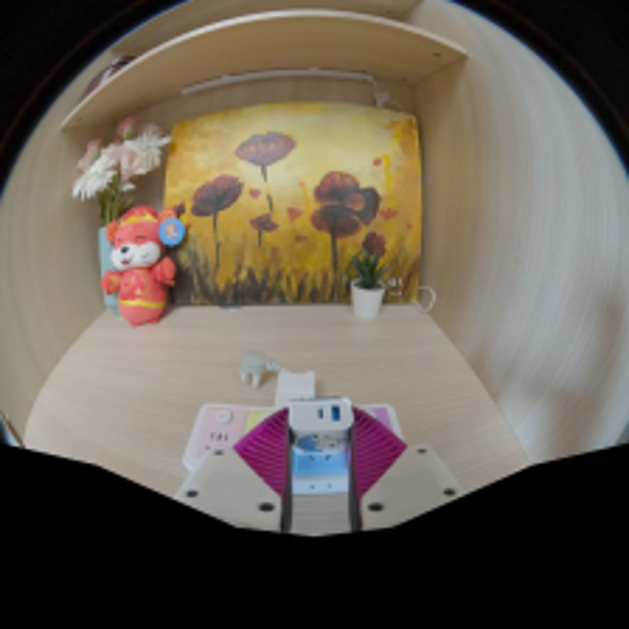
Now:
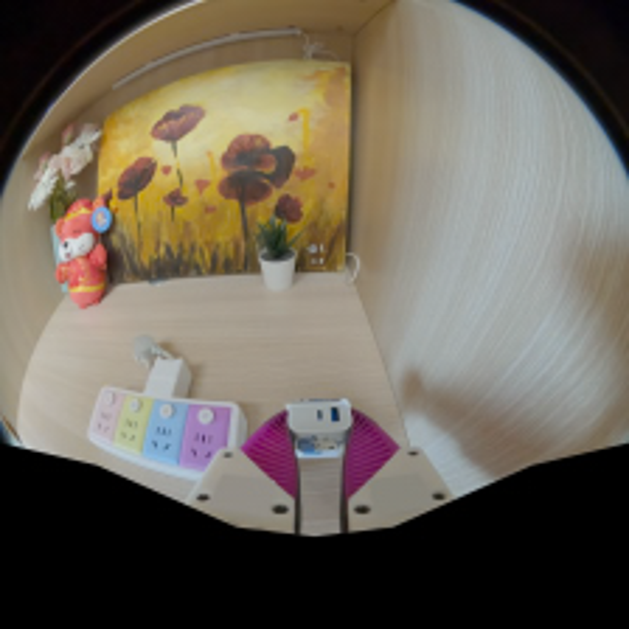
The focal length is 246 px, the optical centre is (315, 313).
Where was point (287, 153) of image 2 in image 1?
[374, 194]
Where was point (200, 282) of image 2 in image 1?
[283, 309]
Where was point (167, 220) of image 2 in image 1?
[252, 244]
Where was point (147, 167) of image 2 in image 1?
[232, 186]
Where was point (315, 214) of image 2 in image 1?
[396, 251]
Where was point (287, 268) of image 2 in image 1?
[377, 298]
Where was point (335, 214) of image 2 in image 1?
[412, 252]
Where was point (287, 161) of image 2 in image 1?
[374, 201]
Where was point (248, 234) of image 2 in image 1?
[337, 265]
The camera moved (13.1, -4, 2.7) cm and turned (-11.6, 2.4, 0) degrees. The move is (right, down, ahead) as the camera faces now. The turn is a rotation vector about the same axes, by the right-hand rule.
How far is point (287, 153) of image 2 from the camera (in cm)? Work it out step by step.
Same point in image 1: (374, 194)
Lens distortion: too large to triangulate
Depth by eye ≈ 31.7 cm
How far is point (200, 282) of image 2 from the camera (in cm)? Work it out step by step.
Same point in image 1: (283, 309)
Lens distortion: too large to triangulate
Depth by eye ≈ 40.4 cm
